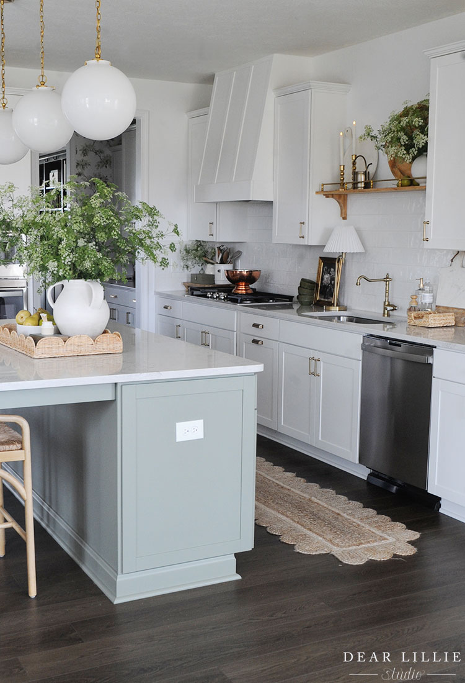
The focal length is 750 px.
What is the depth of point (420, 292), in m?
4.664
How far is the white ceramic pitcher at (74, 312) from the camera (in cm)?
337.3
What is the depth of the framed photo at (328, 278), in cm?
554.3
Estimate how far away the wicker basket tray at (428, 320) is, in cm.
441.4
